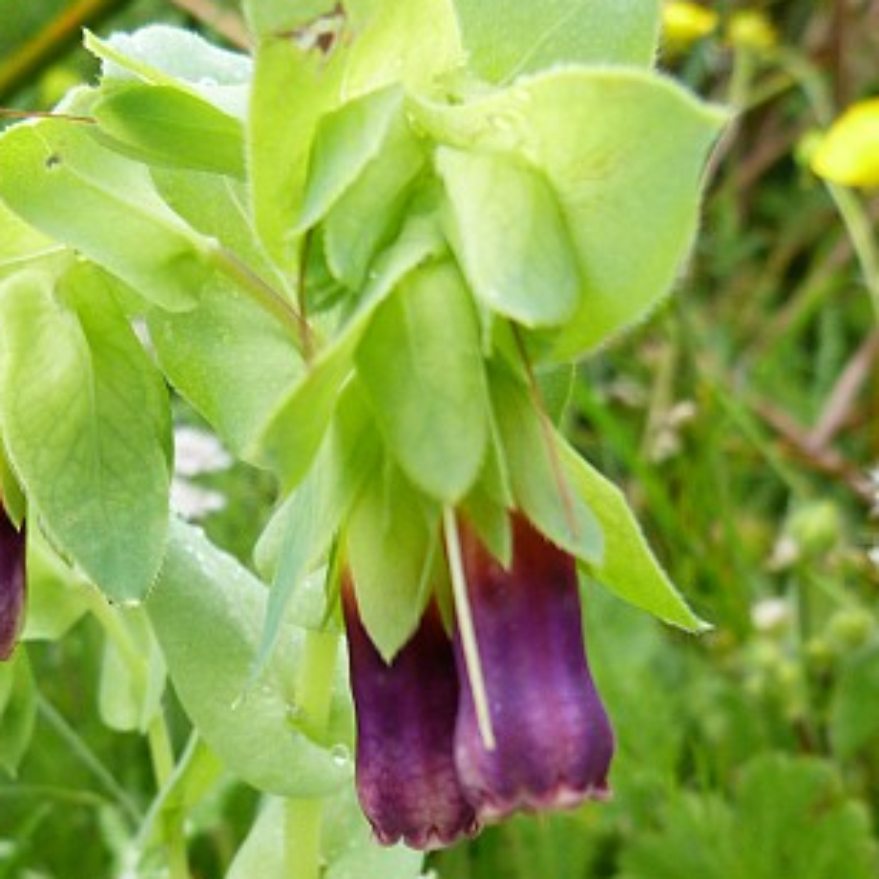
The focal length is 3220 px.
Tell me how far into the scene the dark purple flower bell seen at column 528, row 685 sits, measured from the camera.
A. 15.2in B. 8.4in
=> B.
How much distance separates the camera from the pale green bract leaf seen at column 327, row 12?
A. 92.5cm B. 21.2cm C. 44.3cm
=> B.
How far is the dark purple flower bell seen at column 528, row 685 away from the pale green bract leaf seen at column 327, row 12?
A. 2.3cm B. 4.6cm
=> B.
